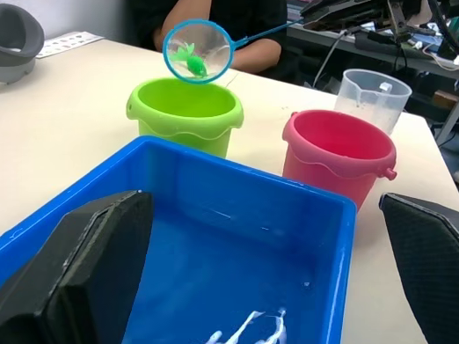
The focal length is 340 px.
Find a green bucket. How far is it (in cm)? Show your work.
Position in the image: (163, 118)
Endpoints: (130, 96), (240, 127)
Span in the image = sqrt((240 - 130)**2 + (127 - 96)**2) = 114 px
Physical span ~ 11.0 cm
Distance = focal length * physical span / span in the image = 340 * 11.0 / 114 = 32.8 cm
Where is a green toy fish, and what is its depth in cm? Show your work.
Position in the image: (185, 55)
Endpoints: (178, 49), (205, 67)
Span in the image = sqrt((205 - 178)**2 + (67 - 49)**2) = 32 px
Physical span ~ 3.1 cm
Distance = focal length * physical span / span in the image = 340 * 3.1 / 32 = 32.9 cm
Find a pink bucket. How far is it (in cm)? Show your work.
Position in the image: (351, 165)
Endpoints: (283, 131), (393, 178)
Span in the image = sqrt((393 - 283)**2 + (178 - 131)**2) = 120 px
Physical span ~ 10.8 cm
Distance = focal length * physical span / span in the image = 340 * 10.8 / 120 = 30.6 cm
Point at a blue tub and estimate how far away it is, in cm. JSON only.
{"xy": [251, 245], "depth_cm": 29.3}
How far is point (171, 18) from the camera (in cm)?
85.4
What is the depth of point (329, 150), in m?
0.39
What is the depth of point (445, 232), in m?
0.07
